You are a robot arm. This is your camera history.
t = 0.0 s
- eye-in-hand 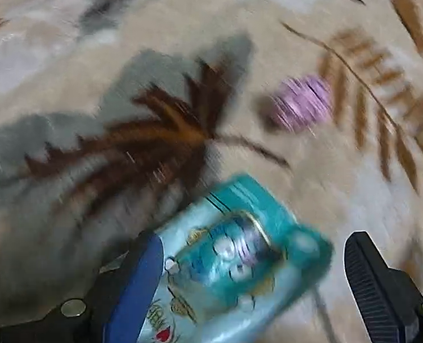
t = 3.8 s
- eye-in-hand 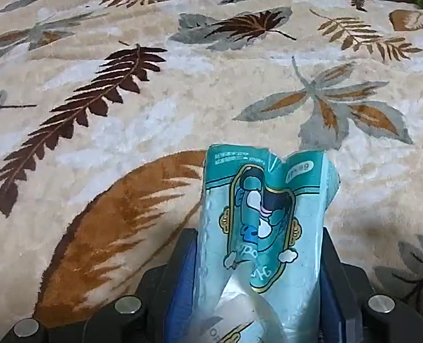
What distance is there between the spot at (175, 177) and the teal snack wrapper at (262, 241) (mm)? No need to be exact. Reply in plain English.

The direct distance between the spot at (175, 177) and the teal snack wrapper at (262, 241) works out to 133 mm.

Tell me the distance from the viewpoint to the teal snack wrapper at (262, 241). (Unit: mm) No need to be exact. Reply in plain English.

The teal snack wrapper at (262, 241) sits 102 mm from the camera.

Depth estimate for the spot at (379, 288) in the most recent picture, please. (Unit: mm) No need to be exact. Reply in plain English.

The camera depth at the spot at (379, 288) in the most recent picture is 169 mm.

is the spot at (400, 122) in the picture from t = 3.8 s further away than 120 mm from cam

Yes.

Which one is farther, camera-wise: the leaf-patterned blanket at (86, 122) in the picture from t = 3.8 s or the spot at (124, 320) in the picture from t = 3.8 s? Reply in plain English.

Comparing how far the leaf-patterned blanket at (86, 122) in the picture from t = 3.8 s and the spot at (124, 320) in the picture from t = 3.8 s are from the camera, the farther is the leaf-patterned blanket at (86, 122) in the picture from t = 3.8 s.

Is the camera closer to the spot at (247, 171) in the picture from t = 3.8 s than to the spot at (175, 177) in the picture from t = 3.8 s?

Yes.

